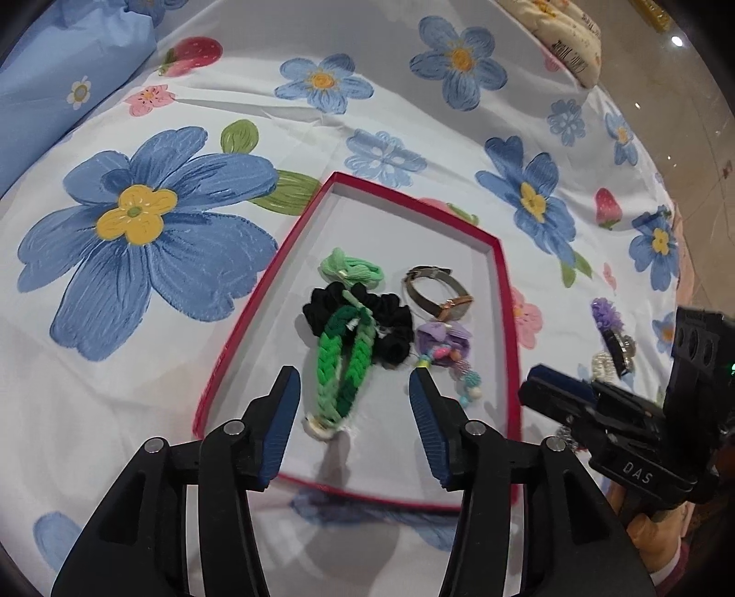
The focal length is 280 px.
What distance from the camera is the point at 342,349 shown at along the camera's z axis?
18.9 cm

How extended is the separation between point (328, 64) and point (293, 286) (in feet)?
1.223

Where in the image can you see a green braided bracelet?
(344, 367)

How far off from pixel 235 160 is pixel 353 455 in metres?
0.299

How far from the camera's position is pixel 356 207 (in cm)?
29.5

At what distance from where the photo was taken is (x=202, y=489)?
5.0 cm

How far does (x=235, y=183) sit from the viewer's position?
0.245 metres

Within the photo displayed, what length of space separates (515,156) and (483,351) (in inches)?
16.47

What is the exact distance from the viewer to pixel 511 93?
344 millimetres

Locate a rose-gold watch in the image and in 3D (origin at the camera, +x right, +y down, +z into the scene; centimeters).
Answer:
[439, 292], at (8.2, -0.9, 26.4)

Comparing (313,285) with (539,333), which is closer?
(313,285)

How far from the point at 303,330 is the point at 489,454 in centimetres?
16.0

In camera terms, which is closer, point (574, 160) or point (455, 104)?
point (455, 104)

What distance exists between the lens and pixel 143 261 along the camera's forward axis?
0.178m

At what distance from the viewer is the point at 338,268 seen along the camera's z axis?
22.9 cm

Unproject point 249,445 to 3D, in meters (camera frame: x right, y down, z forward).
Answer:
(-0.031, 0.042, 0.072)

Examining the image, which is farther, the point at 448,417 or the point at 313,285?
the point at 313,285

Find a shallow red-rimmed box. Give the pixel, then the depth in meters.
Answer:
(502,295), 0.264 meters

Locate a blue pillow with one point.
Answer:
[68,82]

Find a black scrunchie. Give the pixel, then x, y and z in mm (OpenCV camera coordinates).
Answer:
(395,320), at (31, 14, 213)

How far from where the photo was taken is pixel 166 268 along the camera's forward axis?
0.600 ft

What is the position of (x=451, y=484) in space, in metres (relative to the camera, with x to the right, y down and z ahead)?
(0.026, 0.049, 0.061)

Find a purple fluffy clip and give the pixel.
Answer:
[605, 313]
